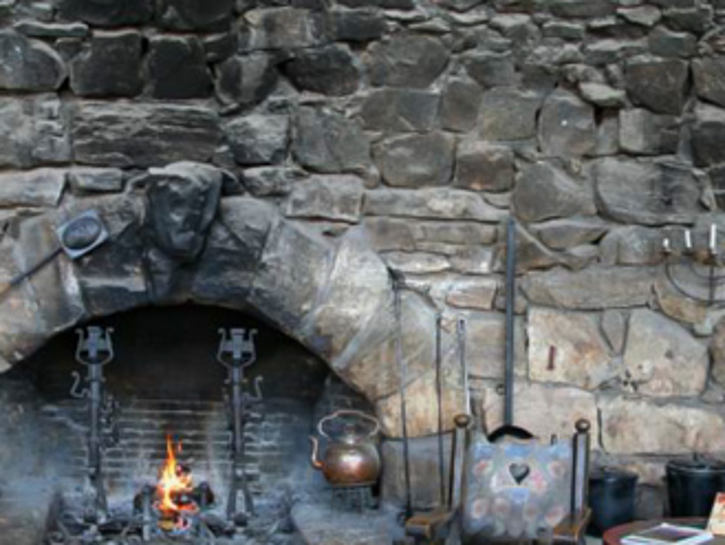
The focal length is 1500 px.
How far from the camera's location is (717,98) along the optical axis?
18.0 feet

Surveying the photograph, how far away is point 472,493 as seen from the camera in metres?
4.99

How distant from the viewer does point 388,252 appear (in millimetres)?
5542

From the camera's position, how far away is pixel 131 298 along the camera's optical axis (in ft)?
17.4

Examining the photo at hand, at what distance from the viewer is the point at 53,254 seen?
207 inches

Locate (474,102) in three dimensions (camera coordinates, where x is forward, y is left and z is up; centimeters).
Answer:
(556, -40, 62)

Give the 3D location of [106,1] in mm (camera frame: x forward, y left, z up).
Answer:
(5286, 914, 970)

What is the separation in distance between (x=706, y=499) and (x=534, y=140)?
1407mm

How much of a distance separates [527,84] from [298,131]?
33.6 inches

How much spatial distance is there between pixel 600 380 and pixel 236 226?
4.74 feet

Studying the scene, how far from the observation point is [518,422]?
5582 mm

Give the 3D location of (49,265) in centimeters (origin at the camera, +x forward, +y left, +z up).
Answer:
(529, 112, 2)

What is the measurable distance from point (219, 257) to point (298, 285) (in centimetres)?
31

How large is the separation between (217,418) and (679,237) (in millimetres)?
1914

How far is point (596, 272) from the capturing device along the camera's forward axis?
556cm

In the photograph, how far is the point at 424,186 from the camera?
5558 mm

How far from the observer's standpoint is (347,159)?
5.50 metres

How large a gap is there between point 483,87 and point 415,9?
1.24ft
